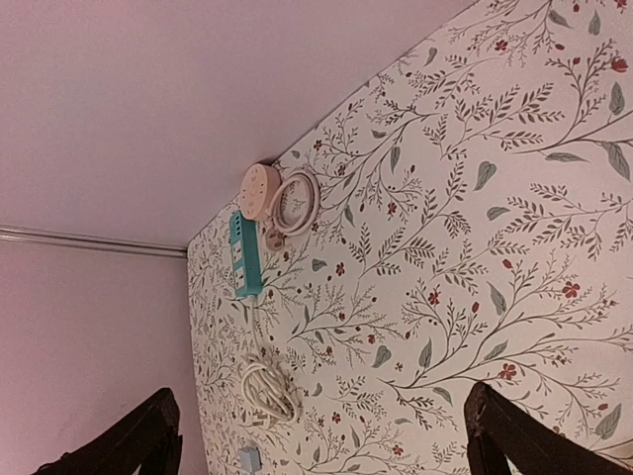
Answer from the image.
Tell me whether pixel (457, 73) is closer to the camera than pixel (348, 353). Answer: Yes.
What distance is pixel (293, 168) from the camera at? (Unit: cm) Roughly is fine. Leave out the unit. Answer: 54
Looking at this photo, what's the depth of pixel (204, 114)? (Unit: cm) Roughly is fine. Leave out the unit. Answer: 45
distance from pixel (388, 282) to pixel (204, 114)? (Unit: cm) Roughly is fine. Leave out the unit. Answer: 34
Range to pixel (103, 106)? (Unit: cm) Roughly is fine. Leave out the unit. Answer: 38
